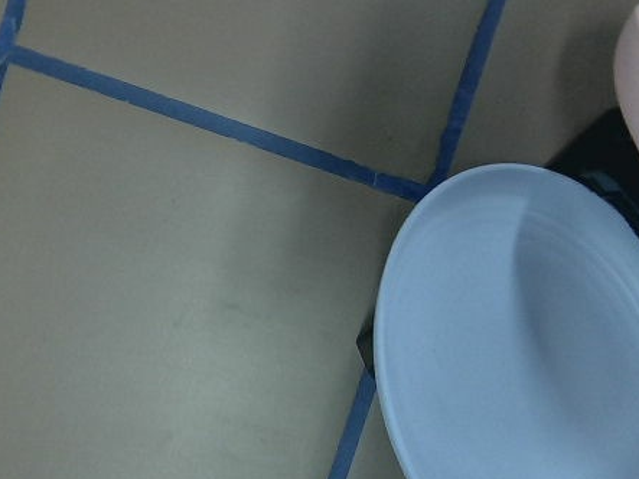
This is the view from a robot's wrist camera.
**Question:** From where this photo was taken, how far away is the point at (367, 41)?
**Answer:** 360 millimeters.

**Question:** Is the point at (398, 191) less than 600 millimeters out from the lens? Write 1 for yes and 0 for no.
**Answer:** 1

**Question:** Where along the depth axis is the point at (633, 32), counting from the camera?
**Answer:** 254 millimeters.

**Question:** How far does the point at (234, 165) lie from the point of view of this shot?
**Answer:** 361 millimeters.

**Question:** Tell me how far into the scene the point at (270, 313) sits, measured from the camera.
**Answer:** 363 millimeters.

**Question:** Estimate depth: the point at (524, 419).
**Answer:** 334 millimeters.

